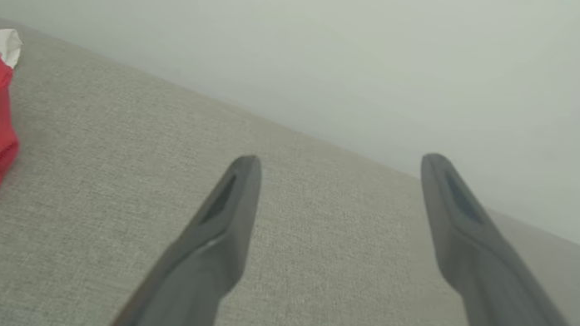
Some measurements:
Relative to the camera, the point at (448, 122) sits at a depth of 0.638 meters.
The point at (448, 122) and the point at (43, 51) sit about 0.540 meters from each other.
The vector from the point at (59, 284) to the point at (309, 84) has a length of 0.449 meters.
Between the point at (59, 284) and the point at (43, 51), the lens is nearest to the point at (59, 284).
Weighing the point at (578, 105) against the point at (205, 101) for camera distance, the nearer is the point at (205, 101).
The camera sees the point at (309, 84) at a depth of 0.612 meters.
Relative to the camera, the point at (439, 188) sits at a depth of 0.087 meters.
